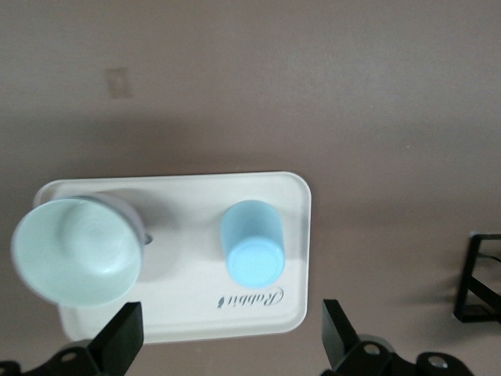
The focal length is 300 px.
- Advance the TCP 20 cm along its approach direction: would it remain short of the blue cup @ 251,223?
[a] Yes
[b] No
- b
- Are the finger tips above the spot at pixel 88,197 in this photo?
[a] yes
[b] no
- b
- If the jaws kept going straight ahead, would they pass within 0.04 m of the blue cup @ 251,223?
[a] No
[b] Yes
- b
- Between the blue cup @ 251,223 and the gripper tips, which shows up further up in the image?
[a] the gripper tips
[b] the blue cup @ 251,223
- b
